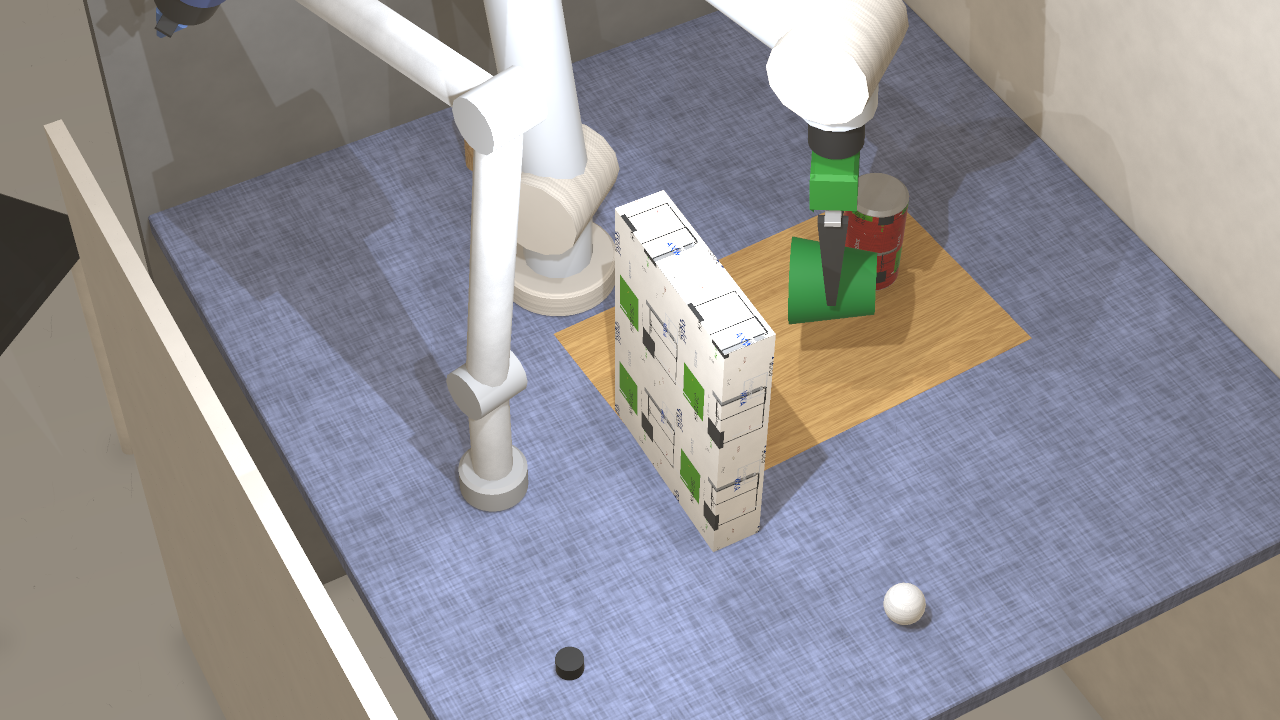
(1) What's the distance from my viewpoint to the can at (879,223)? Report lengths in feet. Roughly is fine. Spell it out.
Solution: Seven feet.
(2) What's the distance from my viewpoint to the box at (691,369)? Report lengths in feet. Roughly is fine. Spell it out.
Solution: Six feet.
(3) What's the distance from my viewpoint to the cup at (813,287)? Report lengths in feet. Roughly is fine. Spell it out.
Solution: Seven feet.
